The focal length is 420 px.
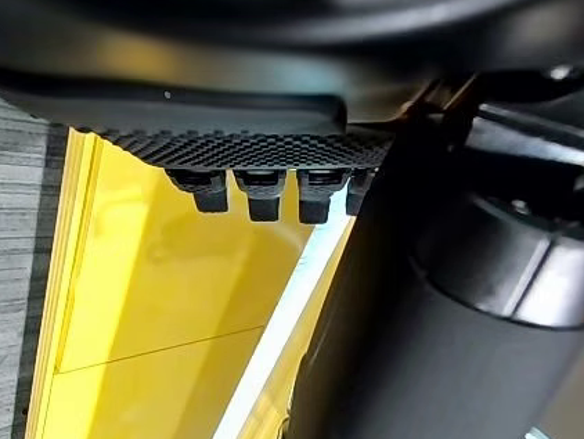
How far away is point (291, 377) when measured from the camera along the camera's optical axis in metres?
0.290

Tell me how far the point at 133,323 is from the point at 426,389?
723 mm

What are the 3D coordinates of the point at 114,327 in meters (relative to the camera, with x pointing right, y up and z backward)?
(-0.294, -0.179, -0.681)

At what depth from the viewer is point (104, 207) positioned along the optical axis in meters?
0.559

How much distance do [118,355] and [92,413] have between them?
0.492 ft

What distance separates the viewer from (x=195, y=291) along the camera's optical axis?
0.754 metres

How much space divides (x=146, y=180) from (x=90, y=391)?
0.421m

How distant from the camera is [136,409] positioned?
831 millimetres

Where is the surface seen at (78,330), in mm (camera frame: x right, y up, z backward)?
(-332, -172, -639)

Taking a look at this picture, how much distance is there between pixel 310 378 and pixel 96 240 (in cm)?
56.9

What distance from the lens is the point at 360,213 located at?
0.220 feet

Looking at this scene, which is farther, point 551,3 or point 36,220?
point 36,220

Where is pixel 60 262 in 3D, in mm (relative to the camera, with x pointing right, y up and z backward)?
(-320, -60, -576)

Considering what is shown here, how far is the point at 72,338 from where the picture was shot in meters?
0.641

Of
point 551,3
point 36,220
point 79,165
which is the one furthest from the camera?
point 36,220

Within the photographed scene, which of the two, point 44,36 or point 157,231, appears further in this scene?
point 157,231

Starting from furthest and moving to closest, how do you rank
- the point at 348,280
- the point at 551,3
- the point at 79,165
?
the point at 79,165
the point at 348,280
the point at 551,3

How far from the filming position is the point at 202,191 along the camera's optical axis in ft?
0.490

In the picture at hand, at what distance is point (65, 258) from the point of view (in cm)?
56.4

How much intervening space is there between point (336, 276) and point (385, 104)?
0.031 metres

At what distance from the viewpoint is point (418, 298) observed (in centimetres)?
5.4

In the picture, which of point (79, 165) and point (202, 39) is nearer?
point (202, 39)
